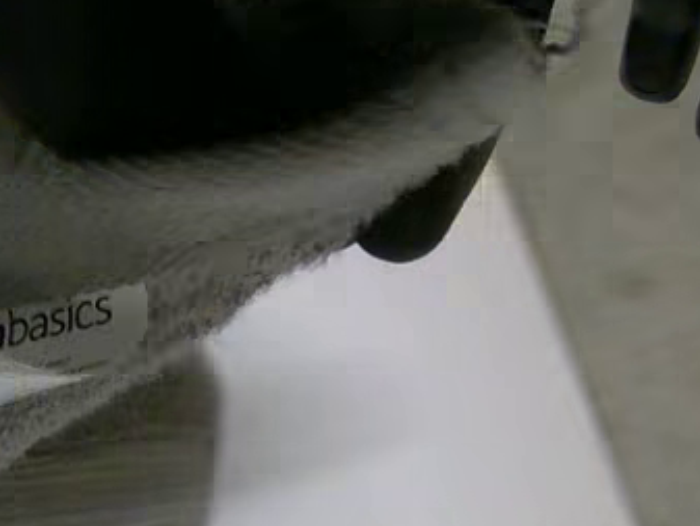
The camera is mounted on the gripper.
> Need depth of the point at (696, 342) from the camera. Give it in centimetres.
Roughly 59.3 centimeters.
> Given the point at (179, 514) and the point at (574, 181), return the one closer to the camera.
The point at (179, 514) is closer to the camera.
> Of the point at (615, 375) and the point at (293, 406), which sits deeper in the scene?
The point at (615, 375), I'd say.
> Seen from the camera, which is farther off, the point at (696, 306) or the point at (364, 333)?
The point at (696, 306), by depth.
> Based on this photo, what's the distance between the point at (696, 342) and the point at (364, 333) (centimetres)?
About 29.0 centimeters.
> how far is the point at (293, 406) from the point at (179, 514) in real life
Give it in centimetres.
My estimate is 9.2 centimeters.
